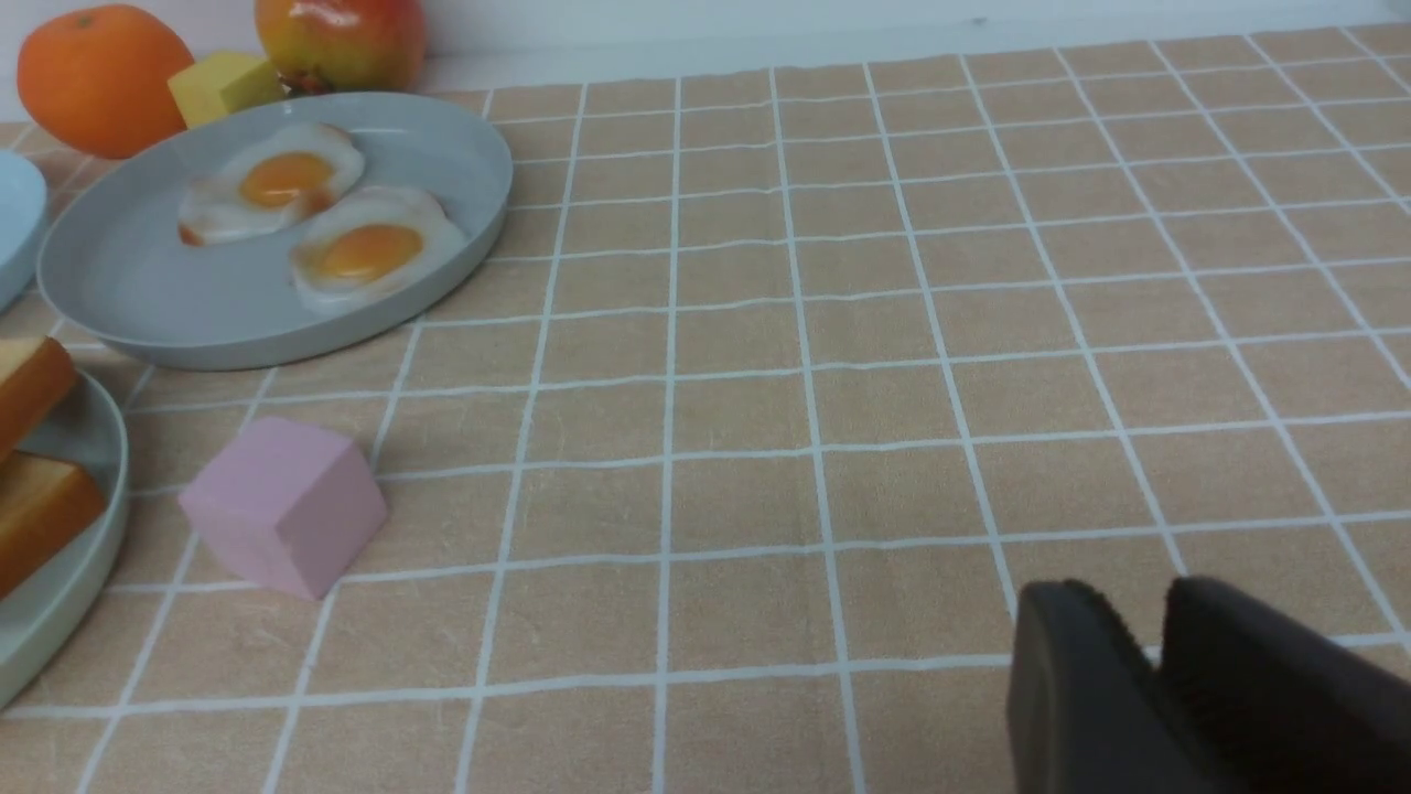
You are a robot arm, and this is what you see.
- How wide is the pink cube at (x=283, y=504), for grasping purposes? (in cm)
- ~4.7 cm
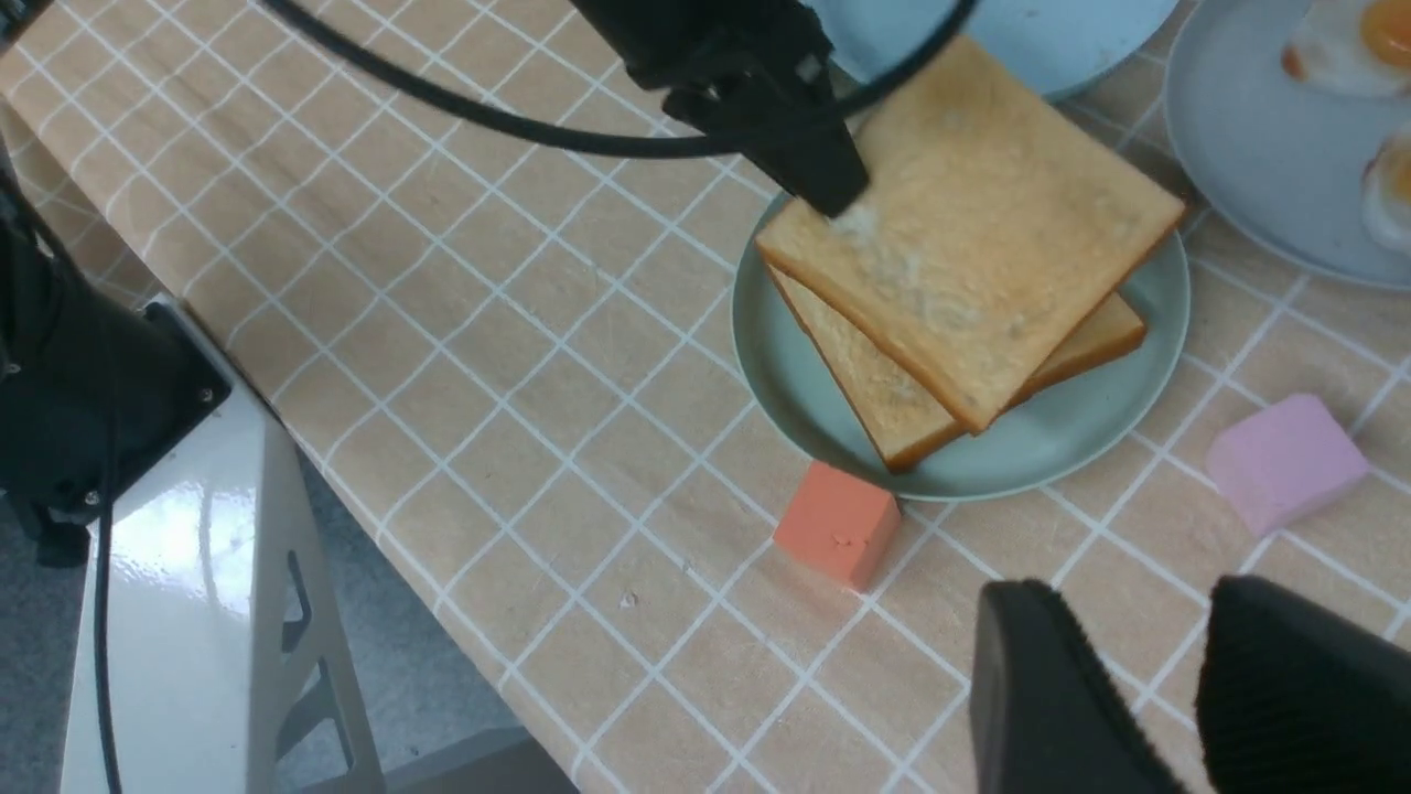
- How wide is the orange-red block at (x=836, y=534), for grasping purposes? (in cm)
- ~4.4 cm
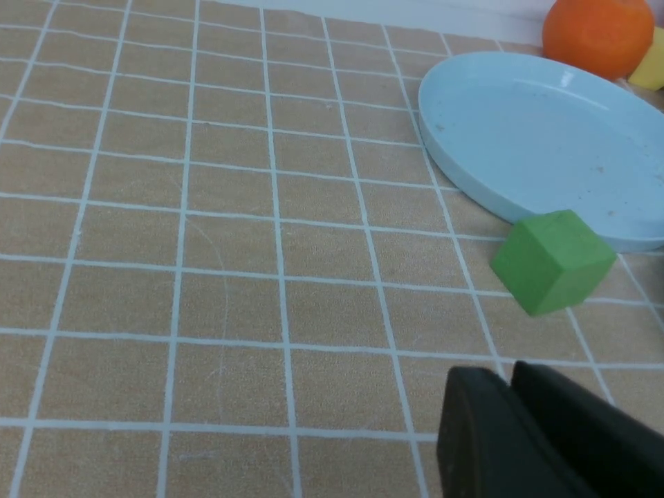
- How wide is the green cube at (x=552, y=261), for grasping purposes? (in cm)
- ~5.1 cm
